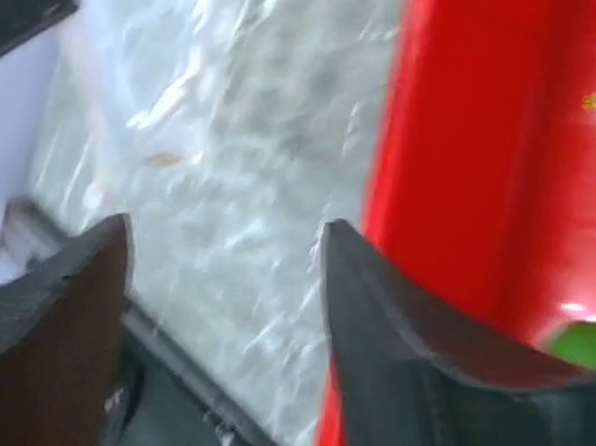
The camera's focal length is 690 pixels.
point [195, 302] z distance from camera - 20.2 inches.
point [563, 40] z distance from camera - 11.8 inches.
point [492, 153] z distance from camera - 11.9 inches.
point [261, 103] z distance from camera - 18.5 inches.
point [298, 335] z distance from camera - 16.8 inches.
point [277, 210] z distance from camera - 17.6 inches.
